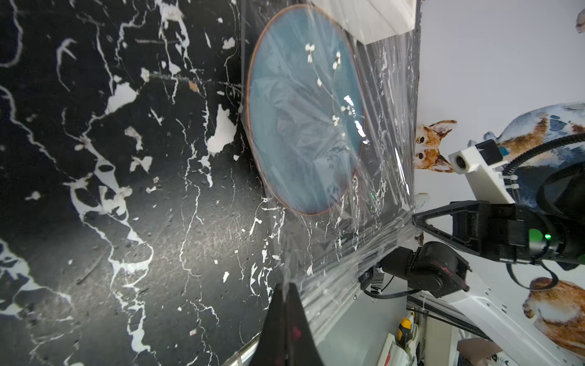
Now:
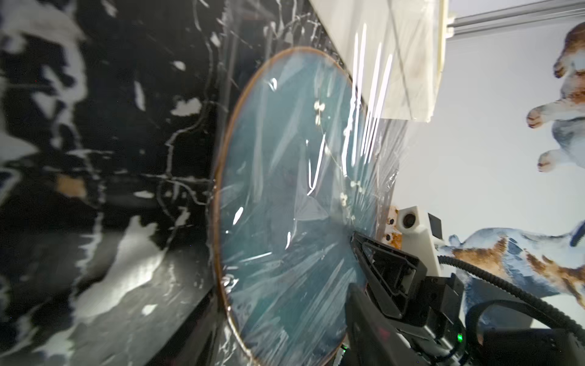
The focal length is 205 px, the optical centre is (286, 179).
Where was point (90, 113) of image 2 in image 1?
[193, 51]
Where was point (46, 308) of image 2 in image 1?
[198, 143]
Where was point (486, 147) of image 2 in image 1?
[513, 28]
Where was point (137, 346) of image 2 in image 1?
[235, 176]
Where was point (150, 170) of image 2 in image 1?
[220, 80]
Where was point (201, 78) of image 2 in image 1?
[231, 25]
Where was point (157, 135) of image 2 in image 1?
[219, 60]
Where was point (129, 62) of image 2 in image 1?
[200, 23]
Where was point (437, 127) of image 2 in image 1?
[455, 28]
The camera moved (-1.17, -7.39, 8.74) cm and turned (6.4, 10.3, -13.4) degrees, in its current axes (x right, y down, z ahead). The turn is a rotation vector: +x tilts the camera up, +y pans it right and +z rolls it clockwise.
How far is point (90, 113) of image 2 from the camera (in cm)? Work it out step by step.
Match in image 1: (193, 51)
Lens distortion: small, but non-square pixels can throw off triangulation
Depth by eye: about 7.3 cm
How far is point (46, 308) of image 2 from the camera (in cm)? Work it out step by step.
Match in image 1: (198, 143)
Lens distortion: small, but non-square pixels can throw off triangulation
Depth by eye: about 7.4 cm
